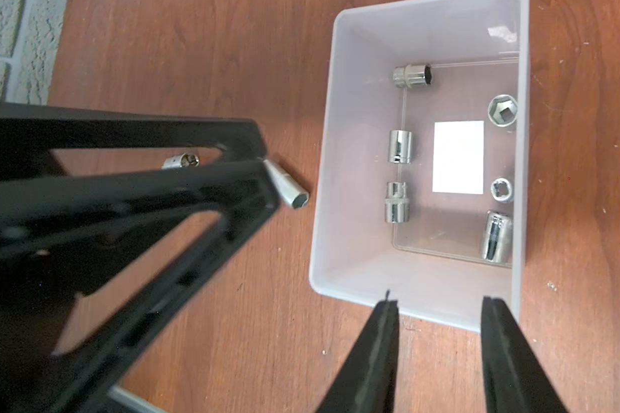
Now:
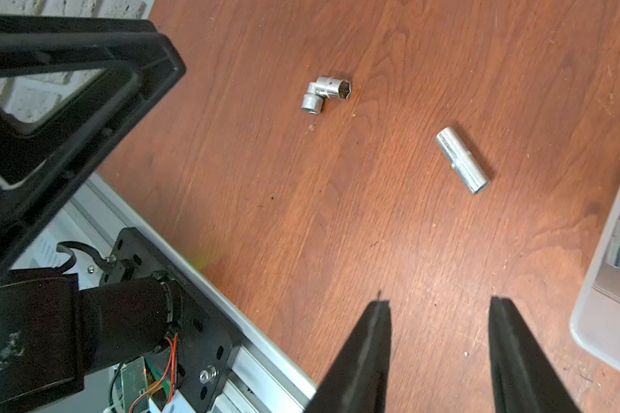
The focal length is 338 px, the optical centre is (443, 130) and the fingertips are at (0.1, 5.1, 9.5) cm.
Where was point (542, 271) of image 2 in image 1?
[361, 253]
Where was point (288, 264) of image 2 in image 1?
[179, 338]
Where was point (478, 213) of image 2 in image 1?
[307, 224]
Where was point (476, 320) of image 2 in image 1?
[326, 319]
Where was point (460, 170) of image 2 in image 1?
[279, 189]
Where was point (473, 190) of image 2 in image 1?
[291, 202]
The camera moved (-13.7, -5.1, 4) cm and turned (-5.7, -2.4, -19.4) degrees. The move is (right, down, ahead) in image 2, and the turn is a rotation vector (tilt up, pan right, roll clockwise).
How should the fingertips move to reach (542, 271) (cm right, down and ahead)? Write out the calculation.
In image 1: (361, 253)
Lens distortion: small
Without the rotation = (361, 253) rotated by (5.7, 2.4, 19.4) degrees = (348, 185)
Parallax in x = 348 − 542 = -194 px
Pixels from centre = 348 − 443 = -95 px
Depth = (focal length × move right − pixels from centre × move ahead) / parallax = (338 × (-13.7) − (-95) × 4) / (-194) = (-4630.6 − (-380)) / (-194) = -4250.6 / (-194) = 21.9 cm
Right of the camera ≈ 6.5 cm
Down from the camera ≈ 8.6 cm
From the fingertips = (right, down, depth) − fingertips = (6.5, 8.6, 21.9) − (0.1, 5.1, 9.5) = (6.4, 3.5, 12.4) cm
If I closed now, would that point be between the fingertips? no
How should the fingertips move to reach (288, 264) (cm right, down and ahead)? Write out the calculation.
In image 1: (179, 338)
Lens distortion: small
Without the rotation = (179, 338) rotated by (5.7, 2.4, 19.4) degrees = (167, 201)
Parallax in x = 167 − 288 = -121 px
Pixels from centre = 167 − 443 = -276 px
Depth = (focal length × move right − pixels from centre × move ahead) / parallax = (338 × (-13.7) − (-276) × 4) / (-121) = (-4630.6 − (-1104)) / (-121) = -3526.6 / (-121) = 29.1 cm
Right of the camera ≈ -13.3 cm
Down from the camera ≈ 10.9 cm
From the fingertips = (right, down, depth) − fingertips = (-13.3, 10.9, 29.1) − (0.1, 5.1, 9.5) = (-13.4, 5.8, 19.6) cm
If I closed now, would that point be between the fingertips? no
